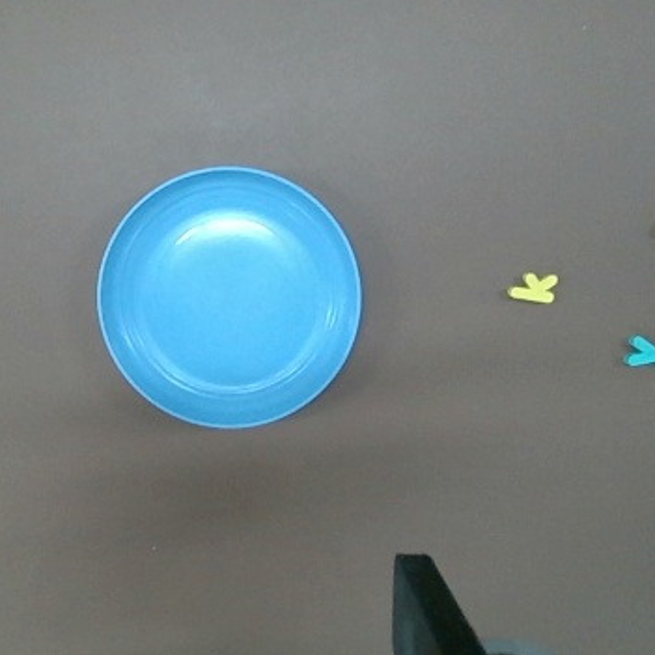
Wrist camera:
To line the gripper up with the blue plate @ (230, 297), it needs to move 0.01 meters right.
